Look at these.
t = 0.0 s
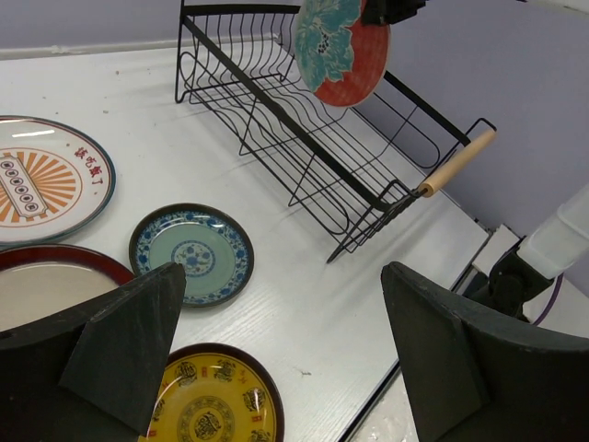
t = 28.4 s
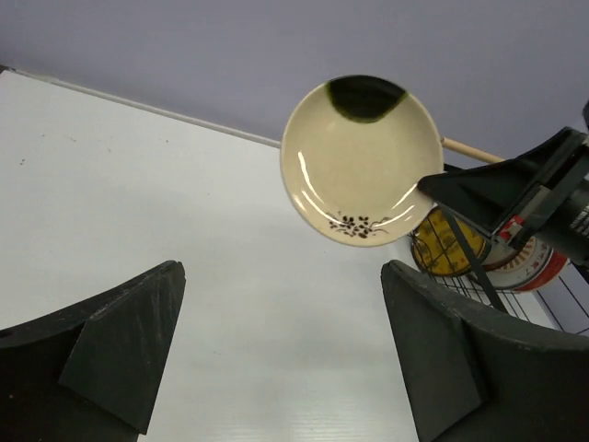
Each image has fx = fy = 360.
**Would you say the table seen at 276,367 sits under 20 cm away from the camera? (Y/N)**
N.

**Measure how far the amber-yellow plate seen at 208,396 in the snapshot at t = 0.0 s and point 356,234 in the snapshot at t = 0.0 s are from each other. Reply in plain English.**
Somewhere around 33.7 cm.

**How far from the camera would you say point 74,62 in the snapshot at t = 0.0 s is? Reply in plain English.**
The depth is 58.3 cm.

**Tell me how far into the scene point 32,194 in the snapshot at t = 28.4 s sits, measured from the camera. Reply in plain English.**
Roughly 46.1 cm from the viewpoint.

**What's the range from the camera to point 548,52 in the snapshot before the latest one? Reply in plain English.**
Somewhere near 61.5 cm.

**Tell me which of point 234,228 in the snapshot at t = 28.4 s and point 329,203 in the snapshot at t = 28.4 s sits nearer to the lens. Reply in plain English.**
It looks like point 329,203 in the snapshot at t = 28.4 s is nearer.

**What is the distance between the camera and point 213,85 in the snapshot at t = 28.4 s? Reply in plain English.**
Around 70.2 cm.

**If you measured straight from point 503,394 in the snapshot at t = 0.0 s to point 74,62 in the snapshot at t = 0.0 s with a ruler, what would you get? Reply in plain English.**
Roughly 72.2 cm in a straight line.

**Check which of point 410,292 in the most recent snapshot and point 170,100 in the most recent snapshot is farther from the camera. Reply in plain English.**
The more distant is point 170,100 in the most recent snapshot.

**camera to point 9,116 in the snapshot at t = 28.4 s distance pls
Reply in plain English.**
52.8 cm from the camera.

